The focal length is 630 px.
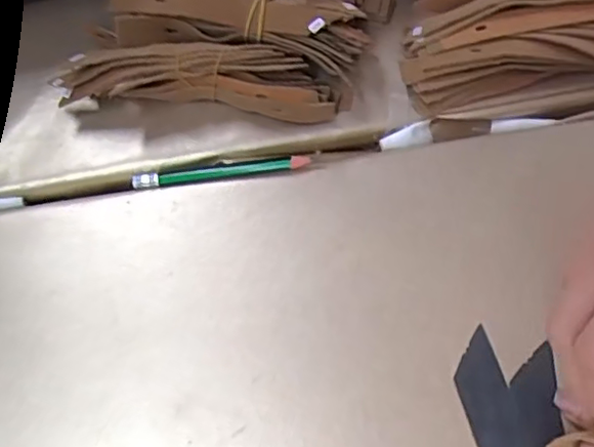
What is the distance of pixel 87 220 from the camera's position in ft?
1.107

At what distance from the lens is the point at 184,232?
0.333m

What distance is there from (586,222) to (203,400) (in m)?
0.210

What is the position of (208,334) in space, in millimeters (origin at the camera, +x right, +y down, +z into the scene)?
(-44, 55, 310)

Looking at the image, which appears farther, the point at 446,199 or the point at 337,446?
the point at 446,199

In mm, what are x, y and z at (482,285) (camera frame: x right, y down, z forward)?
(94, 31, 316)

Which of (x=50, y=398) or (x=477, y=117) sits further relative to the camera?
(x=477, y=117)

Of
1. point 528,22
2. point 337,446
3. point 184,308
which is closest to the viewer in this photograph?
point 337,446

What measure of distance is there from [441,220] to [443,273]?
29mm

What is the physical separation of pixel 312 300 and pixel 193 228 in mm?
75

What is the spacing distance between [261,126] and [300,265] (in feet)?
0.277

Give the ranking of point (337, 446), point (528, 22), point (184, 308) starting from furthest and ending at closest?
point (528, 22)
point (184, 308)
point (337, 446)

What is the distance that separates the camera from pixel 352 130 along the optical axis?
355 millimetres

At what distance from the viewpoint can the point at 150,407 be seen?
0.299 meters

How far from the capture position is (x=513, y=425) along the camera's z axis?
0.942 feet

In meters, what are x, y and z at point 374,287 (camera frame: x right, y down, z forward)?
(0.039, 0.033, 0.319)

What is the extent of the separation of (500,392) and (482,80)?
168 mm

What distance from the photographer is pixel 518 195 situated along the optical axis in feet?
1.088

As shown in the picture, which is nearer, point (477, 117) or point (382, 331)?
point (382, 331)

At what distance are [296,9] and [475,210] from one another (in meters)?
0.144

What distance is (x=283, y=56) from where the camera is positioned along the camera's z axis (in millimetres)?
337

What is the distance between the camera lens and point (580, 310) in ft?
0.725

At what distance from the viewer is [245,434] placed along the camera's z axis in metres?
0.292
